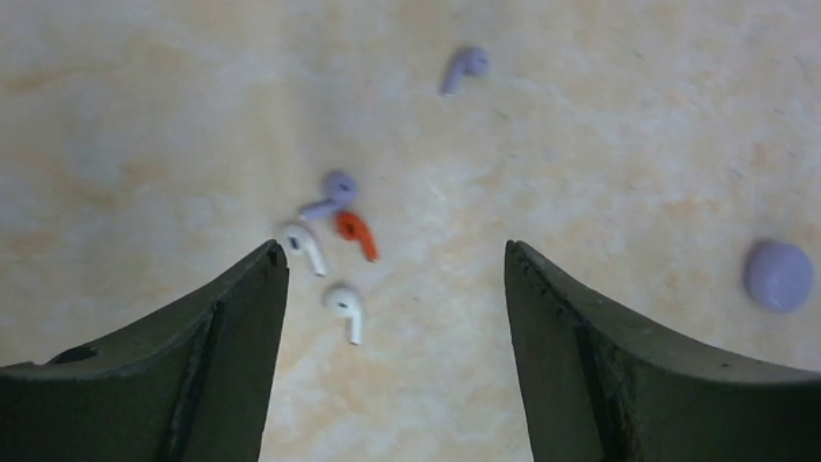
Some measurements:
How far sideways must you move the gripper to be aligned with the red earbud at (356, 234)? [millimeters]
Maybe 21mm left.
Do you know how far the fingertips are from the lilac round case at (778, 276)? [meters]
The lilac round case at (778, 276) is 0.340m away.
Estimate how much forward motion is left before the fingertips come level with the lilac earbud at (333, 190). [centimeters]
8.9cm.
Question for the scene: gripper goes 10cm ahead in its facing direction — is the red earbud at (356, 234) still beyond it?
No.
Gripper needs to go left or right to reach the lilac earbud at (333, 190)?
left
